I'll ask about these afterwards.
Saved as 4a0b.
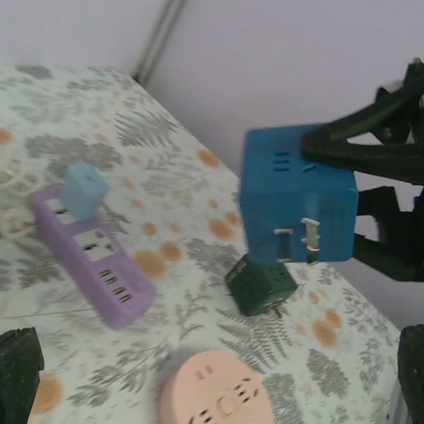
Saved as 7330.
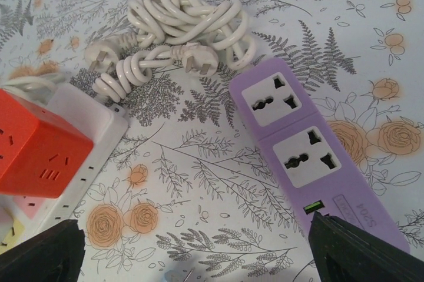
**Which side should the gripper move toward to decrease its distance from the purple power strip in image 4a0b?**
Left.

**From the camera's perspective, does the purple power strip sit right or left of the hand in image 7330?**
Right.

